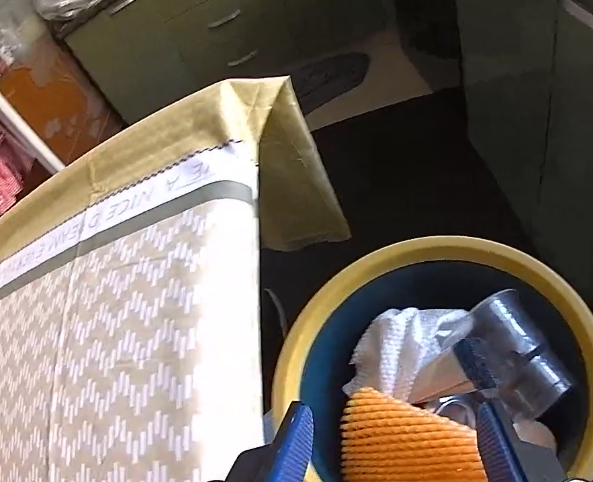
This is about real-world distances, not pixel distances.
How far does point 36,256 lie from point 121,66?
1.51m

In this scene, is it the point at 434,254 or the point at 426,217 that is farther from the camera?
the point at 426,217

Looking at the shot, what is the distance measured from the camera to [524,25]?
0.54 metres

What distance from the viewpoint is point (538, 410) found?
215 mm

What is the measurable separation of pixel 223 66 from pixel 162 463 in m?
1.81

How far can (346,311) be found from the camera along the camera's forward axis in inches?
12.48

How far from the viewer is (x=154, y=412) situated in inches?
10.14

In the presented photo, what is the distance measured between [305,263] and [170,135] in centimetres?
73.8

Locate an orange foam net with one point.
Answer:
(419, 461)

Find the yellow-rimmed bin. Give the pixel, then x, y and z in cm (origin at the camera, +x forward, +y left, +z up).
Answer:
(446, 399), at (25.8, -10.3, -11.0)

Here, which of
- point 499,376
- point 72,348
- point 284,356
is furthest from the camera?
point 72,348

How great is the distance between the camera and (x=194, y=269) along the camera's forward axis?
1.025 feet

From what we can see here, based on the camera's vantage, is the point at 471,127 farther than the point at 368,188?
No

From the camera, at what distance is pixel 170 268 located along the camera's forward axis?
327 mm

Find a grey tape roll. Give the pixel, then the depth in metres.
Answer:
(519,354), 0.231 metres

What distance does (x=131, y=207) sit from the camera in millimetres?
403

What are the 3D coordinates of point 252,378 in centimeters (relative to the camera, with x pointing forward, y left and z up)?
(27.7, 3.3, -9.3)

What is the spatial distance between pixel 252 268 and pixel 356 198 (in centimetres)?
90.7

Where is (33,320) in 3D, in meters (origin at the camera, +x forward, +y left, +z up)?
(0.383, 0.293, -0.069)

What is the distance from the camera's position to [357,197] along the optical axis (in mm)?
1203
